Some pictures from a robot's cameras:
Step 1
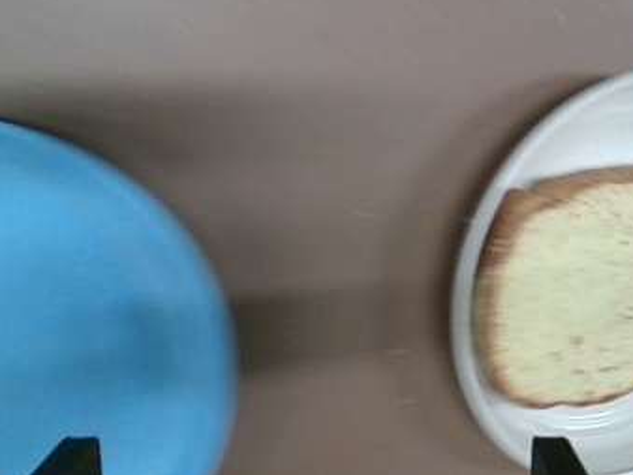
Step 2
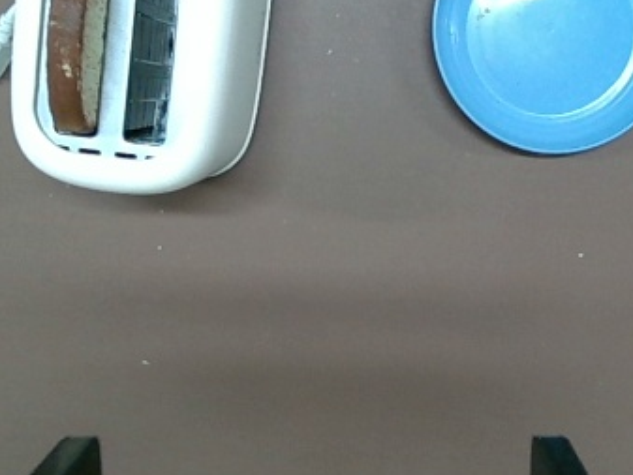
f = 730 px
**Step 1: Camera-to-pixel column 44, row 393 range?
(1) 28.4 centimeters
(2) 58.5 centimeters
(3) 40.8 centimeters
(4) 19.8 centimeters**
1

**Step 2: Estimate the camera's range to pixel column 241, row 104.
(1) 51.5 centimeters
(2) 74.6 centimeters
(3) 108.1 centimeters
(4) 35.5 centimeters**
1

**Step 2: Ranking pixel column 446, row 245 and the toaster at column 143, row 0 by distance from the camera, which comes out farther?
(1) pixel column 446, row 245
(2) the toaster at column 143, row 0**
1

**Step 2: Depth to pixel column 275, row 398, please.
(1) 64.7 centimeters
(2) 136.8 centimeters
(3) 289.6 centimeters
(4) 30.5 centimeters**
1

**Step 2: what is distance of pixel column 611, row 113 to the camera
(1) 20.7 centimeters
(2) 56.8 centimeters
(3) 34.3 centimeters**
2

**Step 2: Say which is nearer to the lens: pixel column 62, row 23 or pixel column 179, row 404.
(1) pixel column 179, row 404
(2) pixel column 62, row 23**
2

